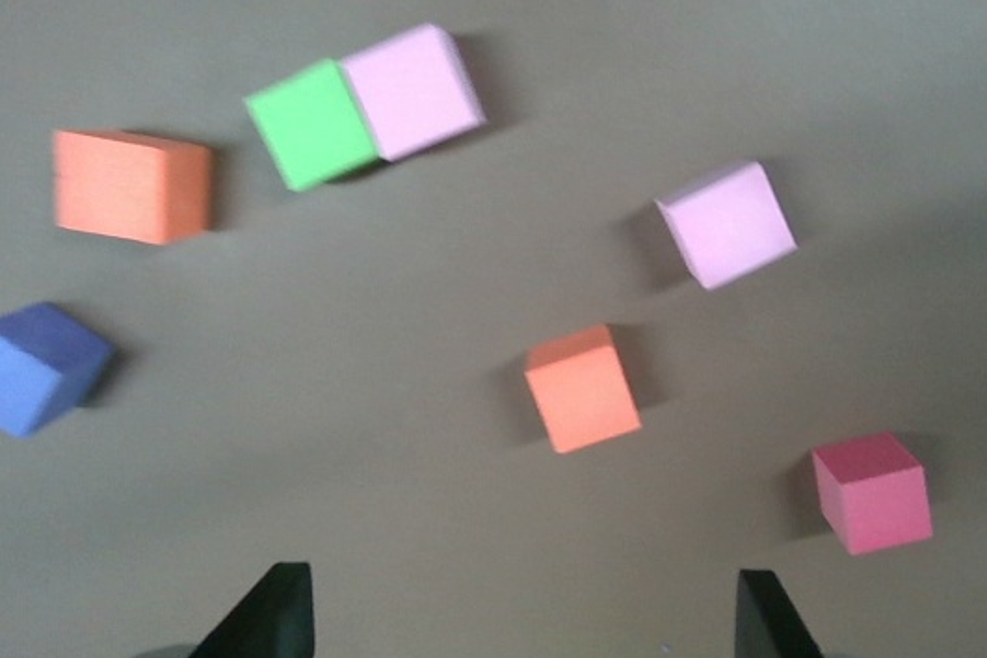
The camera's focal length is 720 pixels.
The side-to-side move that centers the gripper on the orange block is 2 cm right.
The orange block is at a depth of 48 cm.
